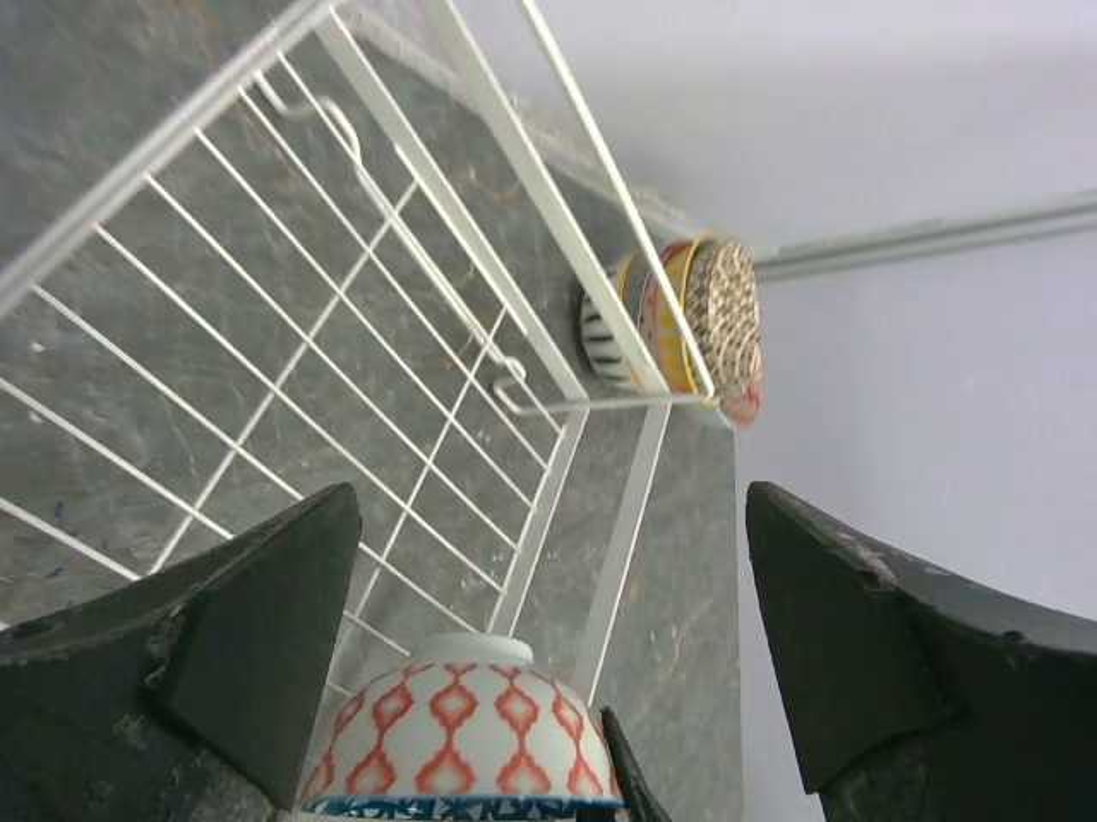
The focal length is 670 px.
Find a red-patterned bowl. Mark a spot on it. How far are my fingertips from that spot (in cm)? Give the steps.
Where the fingertips would meet: at (548, 496), depth ~ 14.9 cm
Red-patterned bowl: at (463, 735), depth ~ 20.2 cm
Ahead = object depth - fingertip depth = 20.2 - 14.9 = 5.3 cm
Right of the fingertips ~ -2.7 cm
Down from the fingertips ~ 8.0 cm
Straight-line distance = sqrt(ahead**2 + right**2 + down**2) = sqrt(5.3**2 + (-2.7)**2 + 8.0**2) = 10.0 cm
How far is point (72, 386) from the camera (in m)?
0.23
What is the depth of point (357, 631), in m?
0.33
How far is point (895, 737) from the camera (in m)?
0.08
